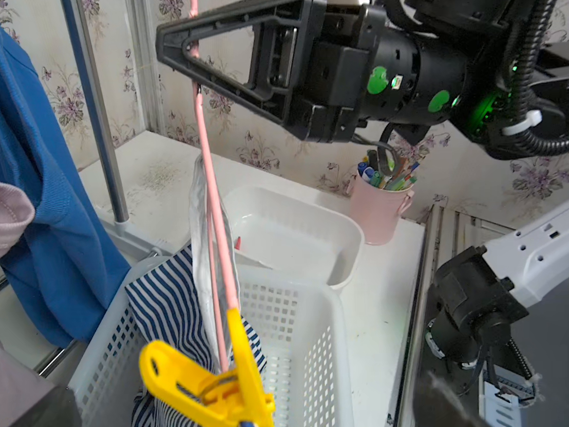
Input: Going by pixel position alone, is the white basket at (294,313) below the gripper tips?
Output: no
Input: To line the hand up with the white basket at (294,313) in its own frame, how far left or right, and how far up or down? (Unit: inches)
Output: 2.2 inches right, then 8.7 inches down
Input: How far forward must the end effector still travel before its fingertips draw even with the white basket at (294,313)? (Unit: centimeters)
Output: 26.8 centimeters
